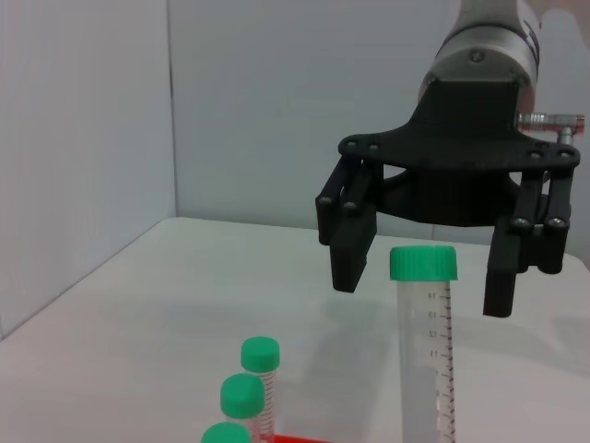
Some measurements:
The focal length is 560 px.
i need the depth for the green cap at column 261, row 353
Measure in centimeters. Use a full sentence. In camera coordinates, the green cap at column 261, row 353 has a depth of 29.6 cm.
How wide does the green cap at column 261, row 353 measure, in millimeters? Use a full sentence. The span of the green cap at column 261, row 353 from edge to edge is 19 mm.
